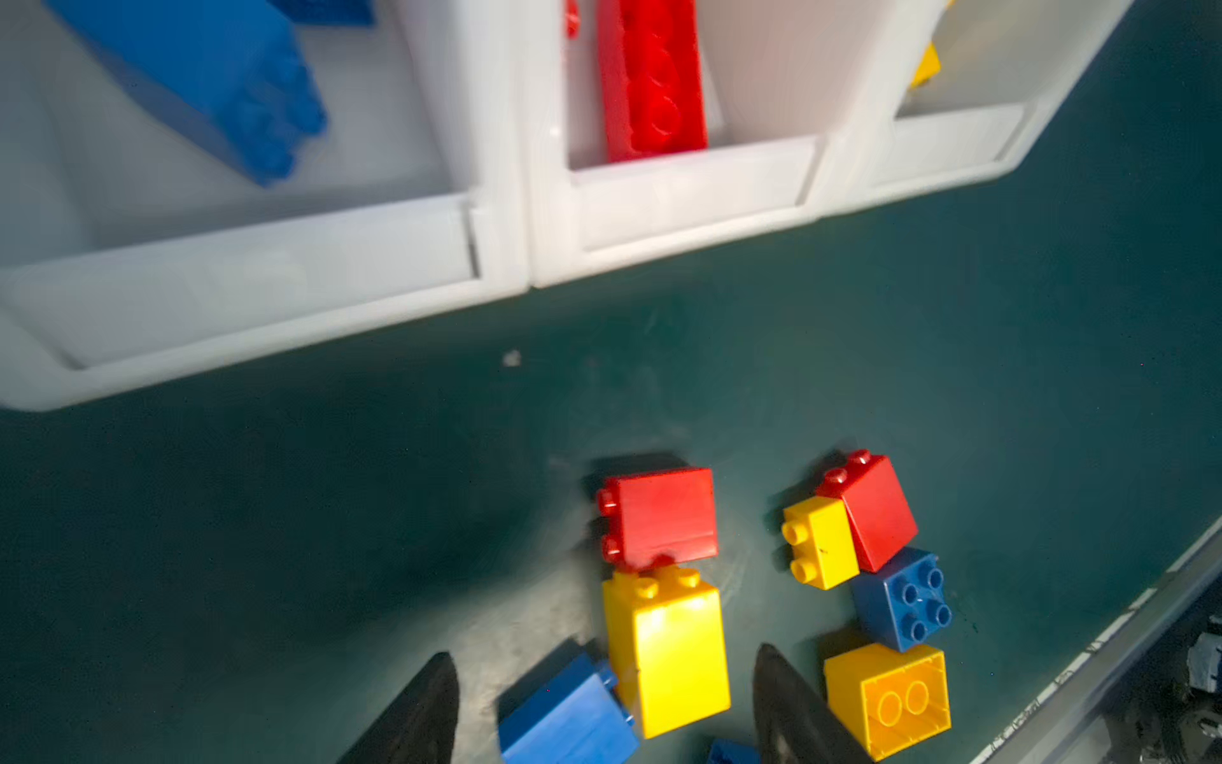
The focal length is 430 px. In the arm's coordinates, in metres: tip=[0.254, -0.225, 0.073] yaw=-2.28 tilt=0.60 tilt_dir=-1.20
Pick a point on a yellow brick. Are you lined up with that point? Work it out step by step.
Yellow brick: at (664, 651)
Spot straight below the gripper: (545, 563)
Offset right in the picture: about 0.035 m
Offset up in the picture: about -0.022 m
Picture right, in the arm's axes = (cos(yaw), sin(yaw)) = (cos(-2.28), sin(-2.28)) = (-0.651, -0.759)
Picture up, in the arm's axes = (-sin(yaw), cos(yaw)) = (0.759, -0.651)
Move = offset right * picture right + offset up * picture up = 0.035 * (-0.651, -0.759) + (-0.022) * (0.759, -0.651) = (-0.039, -0.012) m
New position = tip + move = (0.254, -0.225) + (-0.039, -0.012) = (0.215, -0.237) m
Length of the move = sqrt((-0.039)^2 + (-0.012)^2) = 0.041 m
Lined up (within 0.02 m)? 0.041 >= 0.02, so no
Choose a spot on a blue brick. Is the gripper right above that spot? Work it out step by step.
Blue brick: at (568, 718)
Spot straight below the gripper: (545, 563)
Offset right in the picture: about 0.007 m
Offset up in the picture: about -0.044 m
Picture right, in the arm's axes = (cos(yaw), sin(yaw)) = (cos(-2.28), sin(-2.28)) = (-0.651, -0.759)
Picture up, in the arm's axes = (-sin(yaw), cos(yaw)) = (0.759, -0.651)
Move = offset right * picture right + offset up * picture up = 0.007 * (-0.651, -0.759) + (-0.044) * (0.759, -0.651) = (-0.038, 0.023) m
New position = tip + move = (0.254, -0.225) + (-0.038, 0.023) = (0.216, -0.202) m
Length of the move = sqrt((-0.038)^2 + 0.023^2) = 0.044 m
Lined up (within 0.02 m)? 0.044 >= 0.02, so no
